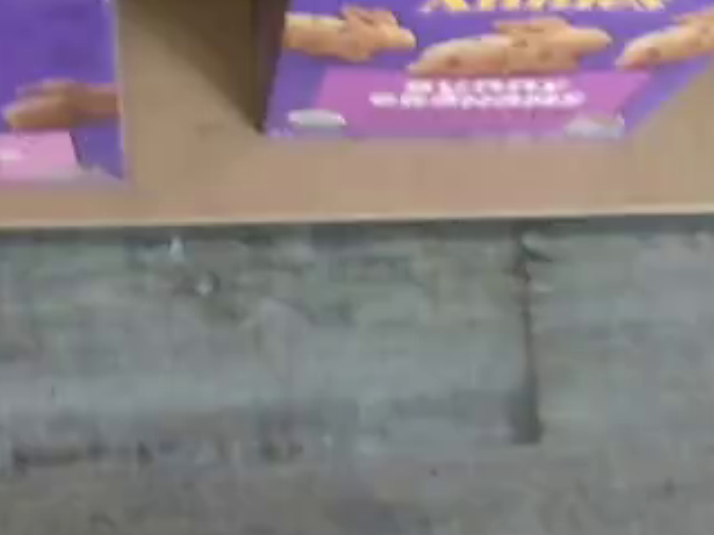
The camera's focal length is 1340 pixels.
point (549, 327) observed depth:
57.8 centimeters
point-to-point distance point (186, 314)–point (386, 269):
8.7 centimeters
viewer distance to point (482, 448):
56.3 centimeters
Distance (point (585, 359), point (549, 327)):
2.0 centimeters
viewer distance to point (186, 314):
56.0 centimeters
